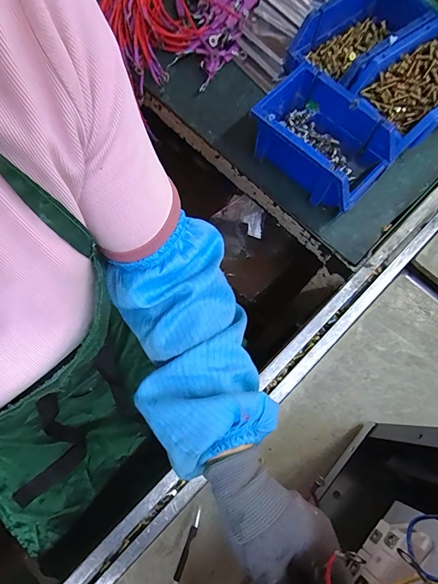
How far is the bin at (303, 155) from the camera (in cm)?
45.2
